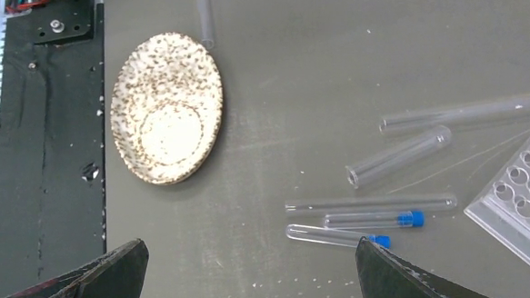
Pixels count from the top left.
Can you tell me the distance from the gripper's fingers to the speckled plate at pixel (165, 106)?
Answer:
about 25.7 cm
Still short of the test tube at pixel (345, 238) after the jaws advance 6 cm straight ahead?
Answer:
yes
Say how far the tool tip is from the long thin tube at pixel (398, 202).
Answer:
about 21.1 cm
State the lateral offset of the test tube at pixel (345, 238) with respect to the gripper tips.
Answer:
7.9 cm right
